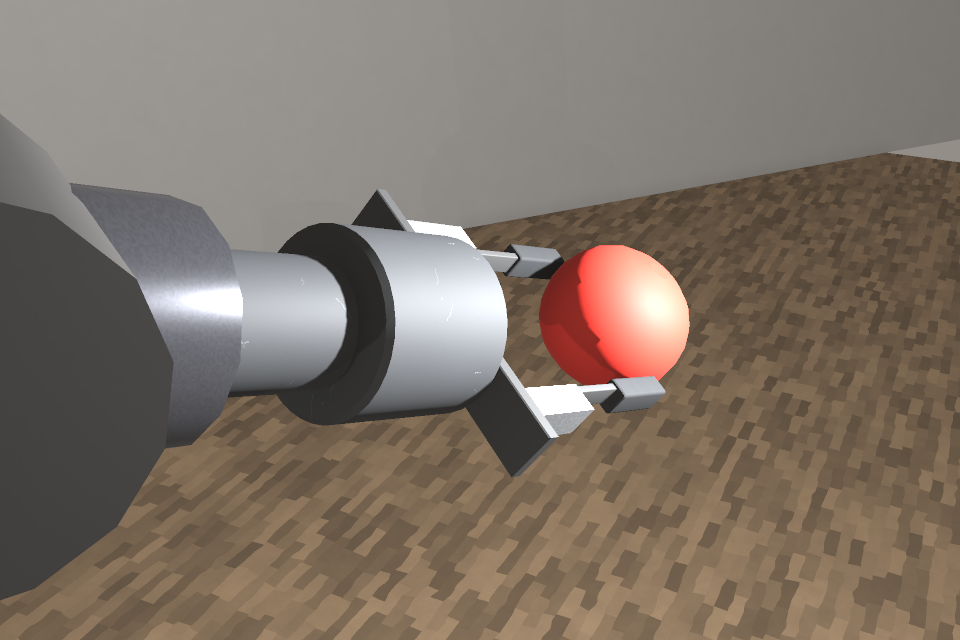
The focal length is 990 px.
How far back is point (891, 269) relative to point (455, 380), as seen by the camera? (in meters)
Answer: Around 2.55 m, I think.
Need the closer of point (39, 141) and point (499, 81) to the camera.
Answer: Closer: point (39, 141)
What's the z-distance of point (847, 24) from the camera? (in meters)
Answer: The camera is 3.59 m from point (847, 24).
